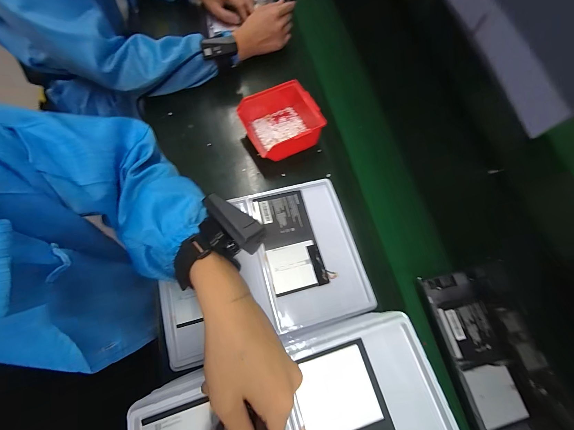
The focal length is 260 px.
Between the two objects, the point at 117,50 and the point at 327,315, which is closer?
the point at 327,315

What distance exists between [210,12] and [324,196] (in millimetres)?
521

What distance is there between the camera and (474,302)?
435 mm

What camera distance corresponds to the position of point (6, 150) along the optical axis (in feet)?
0.64

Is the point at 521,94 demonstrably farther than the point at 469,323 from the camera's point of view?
Yes

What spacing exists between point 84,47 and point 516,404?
86.3 centimetres

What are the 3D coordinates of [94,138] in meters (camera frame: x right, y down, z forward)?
(-0.198, -0.079, 0.266)

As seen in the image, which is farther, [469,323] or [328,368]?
[469,323]

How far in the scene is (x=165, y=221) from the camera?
0.26 metres

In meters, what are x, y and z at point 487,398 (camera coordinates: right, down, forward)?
(0.294, 0.271, 0.384)

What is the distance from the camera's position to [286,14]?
1.842 feet

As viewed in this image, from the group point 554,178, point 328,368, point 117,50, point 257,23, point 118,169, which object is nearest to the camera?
point 118,169

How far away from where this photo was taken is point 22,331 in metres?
0.17

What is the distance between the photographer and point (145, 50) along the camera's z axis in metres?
0.49

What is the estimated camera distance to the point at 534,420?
378 mm

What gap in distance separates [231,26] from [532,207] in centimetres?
112.1

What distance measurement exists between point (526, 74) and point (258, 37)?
22.35 inches

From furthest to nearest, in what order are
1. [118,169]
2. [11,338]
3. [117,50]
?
[117,50], [118,169], [11,338]

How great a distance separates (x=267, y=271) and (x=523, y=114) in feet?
2.19

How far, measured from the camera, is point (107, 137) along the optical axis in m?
0.28

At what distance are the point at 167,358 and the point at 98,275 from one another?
0.566 ft

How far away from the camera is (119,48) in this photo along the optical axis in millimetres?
460

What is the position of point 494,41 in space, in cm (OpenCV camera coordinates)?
(42.1, -35.3, 53.6)
